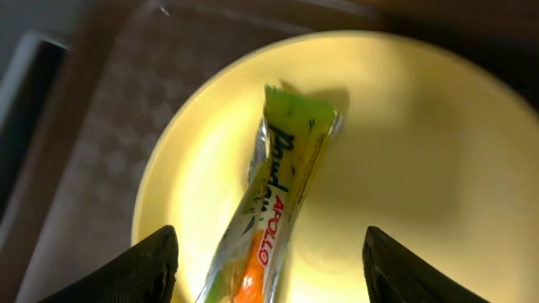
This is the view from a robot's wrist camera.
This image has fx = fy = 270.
Input: Please say distance from gripper finger tip until the round yellow plate near <421, 151>. Roughly is fine.
Output: 3 inches.
Input: Would the green-and-orange wrapper near <282, 185> remain out ahead of the end effector after it moves 0.6 inches forward? True or false?
Output: True.
